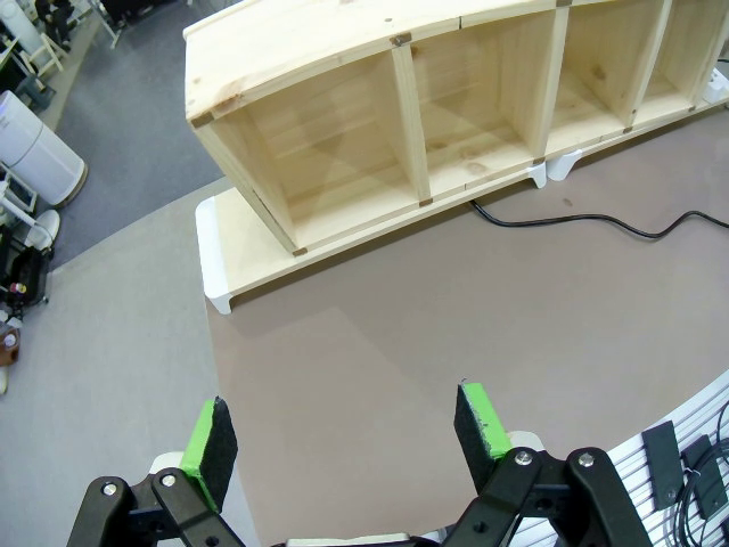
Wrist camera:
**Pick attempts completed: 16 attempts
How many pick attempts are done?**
16 attempts

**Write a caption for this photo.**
A robot gripper with green-and-black fingertips faces a light wooden shelf unit on a brown surface.

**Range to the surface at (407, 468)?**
1.6 ft

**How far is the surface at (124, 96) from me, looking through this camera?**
8.2 ft

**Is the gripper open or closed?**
The gripper is open, with its two fingers apart.

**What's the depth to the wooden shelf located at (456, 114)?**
2.0 ft

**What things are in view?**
Wooden shelf unit, gripper, brown tabletop, black cables, white bin, grey floor

